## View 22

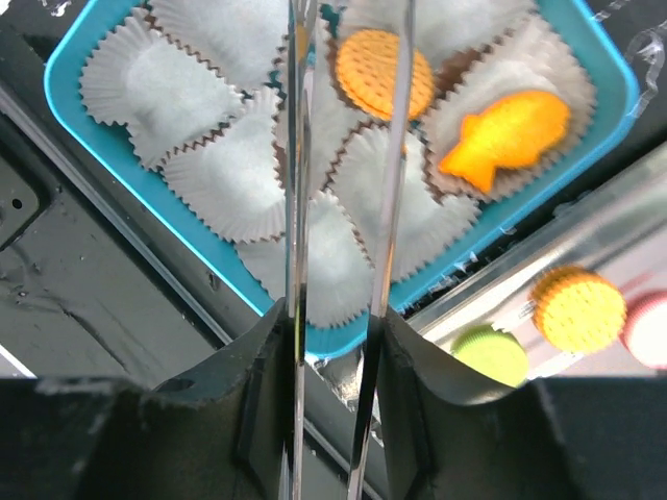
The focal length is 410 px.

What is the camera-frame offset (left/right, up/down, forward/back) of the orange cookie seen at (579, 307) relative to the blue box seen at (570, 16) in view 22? Right 5 centimetres, then down 12 centimetres, then forward 7 centimetres
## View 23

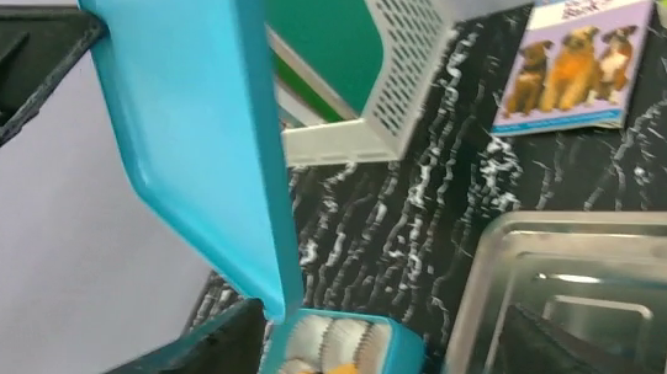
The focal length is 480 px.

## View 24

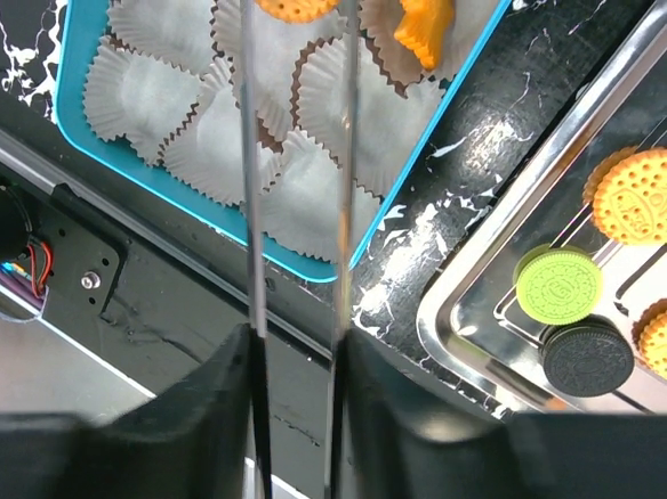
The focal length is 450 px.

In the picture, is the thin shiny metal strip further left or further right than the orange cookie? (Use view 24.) Left
